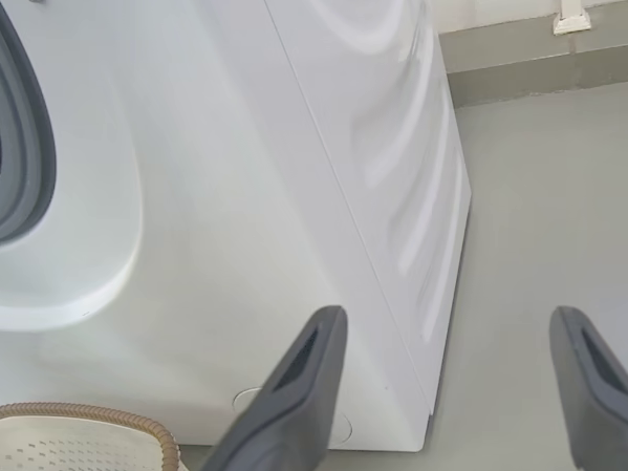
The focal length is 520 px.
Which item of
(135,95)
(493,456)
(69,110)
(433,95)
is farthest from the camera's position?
(433,95)

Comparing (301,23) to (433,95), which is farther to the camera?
(433,95)

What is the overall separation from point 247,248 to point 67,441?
0.33m

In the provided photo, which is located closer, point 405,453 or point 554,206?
point 405,453

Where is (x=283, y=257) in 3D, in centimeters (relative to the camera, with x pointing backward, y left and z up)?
(-31.4, 1.7, -1.3)

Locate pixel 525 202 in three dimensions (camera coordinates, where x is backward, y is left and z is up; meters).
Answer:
(-0.656, -0.283, 0.044)

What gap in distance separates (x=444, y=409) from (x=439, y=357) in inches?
1.95

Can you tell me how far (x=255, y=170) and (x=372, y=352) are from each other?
0.518ft

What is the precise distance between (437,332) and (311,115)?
28.1 cm

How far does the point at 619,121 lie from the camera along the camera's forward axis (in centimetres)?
70.9

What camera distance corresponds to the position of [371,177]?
0.37 meters

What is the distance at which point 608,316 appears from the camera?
47.4cm

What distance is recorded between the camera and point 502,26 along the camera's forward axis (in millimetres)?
961

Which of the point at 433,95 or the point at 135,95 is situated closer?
the point at 135,95

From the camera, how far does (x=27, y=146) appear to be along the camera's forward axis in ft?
1.12

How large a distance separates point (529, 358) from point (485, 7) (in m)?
0.73

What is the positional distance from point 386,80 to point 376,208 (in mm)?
108

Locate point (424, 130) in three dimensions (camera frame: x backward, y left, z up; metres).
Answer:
(-0.494, -0.106, 0.103)

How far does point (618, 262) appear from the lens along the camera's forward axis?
0.52 metres

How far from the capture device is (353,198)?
341 millimetres

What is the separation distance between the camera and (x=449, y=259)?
1.842ft

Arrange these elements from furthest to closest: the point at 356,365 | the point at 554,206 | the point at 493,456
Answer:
the point at 554,206 → the point at 493,456 → the point at 356,365

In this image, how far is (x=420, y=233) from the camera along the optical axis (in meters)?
0.47
